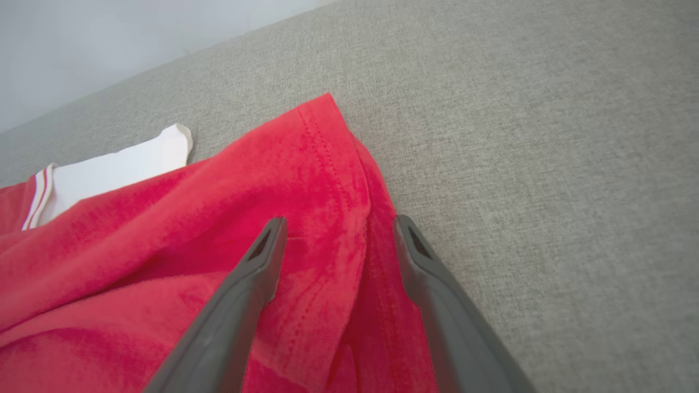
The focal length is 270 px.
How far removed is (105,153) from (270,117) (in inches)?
5.92

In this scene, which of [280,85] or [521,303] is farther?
[280,85]

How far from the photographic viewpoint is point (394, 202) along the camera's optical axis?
0.401 feet

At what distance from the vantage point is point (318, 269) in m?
0.111

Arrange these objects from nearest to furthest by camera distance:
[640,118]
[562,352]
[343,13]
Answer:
[562,352]
[640,118]
[343,13]

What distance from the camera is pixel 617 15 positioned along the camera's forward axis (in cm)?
13.5

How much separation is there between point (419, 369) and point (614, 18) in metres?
0.206

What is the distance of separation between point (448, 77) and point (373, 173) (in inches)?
2.86

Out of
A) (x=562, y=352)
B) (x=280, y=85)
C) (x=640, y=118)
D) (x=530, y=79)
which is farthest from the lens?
(x=280, y=85)

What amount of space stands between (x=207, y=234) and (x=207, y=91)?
0.139 metres

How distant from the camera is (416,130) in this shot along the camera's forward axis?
0.442ft

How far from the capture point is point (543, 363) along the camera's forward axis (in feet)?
0.289

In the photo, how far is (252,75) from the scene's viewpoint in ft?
0.647

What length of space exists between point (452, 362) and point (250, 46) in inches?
10.42

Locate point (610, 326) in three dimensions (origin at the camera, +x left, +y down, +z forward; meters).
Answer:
(-0.089, 0.037, 0.087)

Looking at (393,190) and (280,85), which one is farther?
(280,85)

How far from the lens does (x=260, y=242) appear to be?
96 mm

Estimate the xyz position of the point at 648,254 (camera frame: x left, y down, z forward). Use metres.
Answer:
(-0.108, 0.013, 0.091)

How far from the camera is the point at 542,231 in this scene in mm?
103

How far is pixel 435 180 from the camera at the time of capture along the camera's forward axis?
0.398ft

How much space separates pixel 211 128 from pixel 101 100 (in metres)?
0.189

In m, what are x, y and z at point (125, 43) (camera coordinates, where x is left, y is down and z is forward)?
(0.310, -0.242, 0.351)

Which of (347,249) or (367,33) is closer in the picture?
(347,249)
